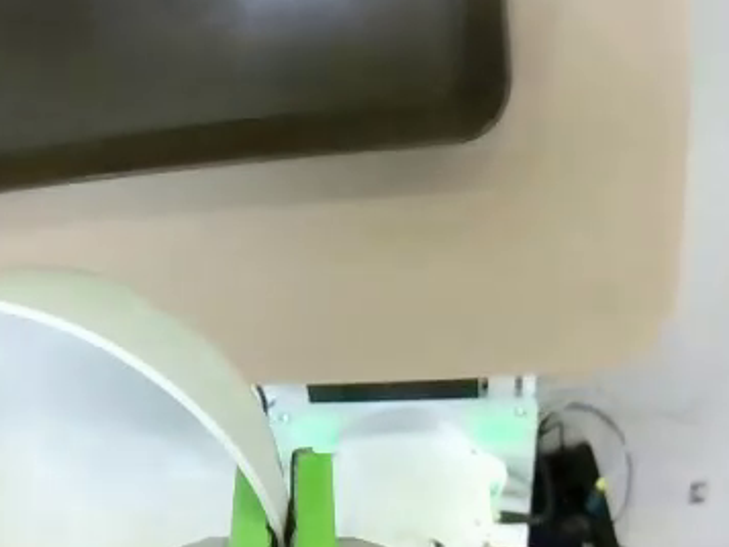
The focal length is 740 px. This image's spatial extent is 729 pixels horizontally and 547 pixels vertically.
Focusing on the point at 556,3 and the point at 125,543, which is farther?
the point at 556,3

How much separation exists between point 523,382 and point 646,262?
0.752 feet

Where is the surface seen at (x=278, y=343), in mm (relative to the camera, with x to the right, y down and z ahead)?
(-54, 44, 467)

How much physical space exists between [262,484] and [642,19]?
1.128 ft

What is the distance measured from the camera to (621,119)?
0.393 meters

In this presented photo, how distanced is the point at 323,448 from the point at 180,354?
0.565m

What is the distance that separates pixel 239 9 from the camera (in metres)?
0.371

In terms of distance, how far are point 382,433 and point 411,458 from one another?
0.040 meters

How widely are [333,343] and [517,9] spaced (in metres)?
0.229

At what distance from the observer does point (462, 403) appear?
0.641m

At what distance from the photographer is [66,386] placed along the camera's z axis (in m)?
0.163

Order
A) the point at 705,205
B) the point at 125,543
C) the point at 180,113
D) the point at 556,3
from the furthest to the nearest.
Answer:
1. the point at 705,205
2. the point at 180,113
3. the point at 556,3
4. the point at 125,543

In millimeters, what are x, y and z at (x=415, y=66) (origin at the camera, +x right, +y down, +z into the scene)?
(28, -109, 383)

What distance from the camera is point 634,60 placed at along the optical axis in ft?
1.238

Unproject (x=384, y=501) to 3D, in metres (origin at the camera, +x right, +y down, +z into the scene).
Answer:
(0.019, 0.182, 0.579)

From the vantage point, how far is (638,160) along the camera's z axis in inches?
15.83

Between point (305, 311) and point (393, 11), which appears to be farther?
point (305, 311)

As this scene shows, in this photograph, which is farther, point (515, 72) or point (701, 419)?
point (701, 419)

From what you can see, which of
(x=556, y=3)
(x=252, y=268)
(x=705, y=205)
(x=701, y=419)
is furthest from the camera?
(x=701, y=419)

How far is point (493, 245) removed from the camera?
43.0 cm

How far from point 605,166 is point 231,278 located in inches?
9.07

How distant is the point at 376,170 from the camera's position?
413mm

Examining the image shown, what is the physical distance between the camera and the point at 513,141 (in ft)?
1.317
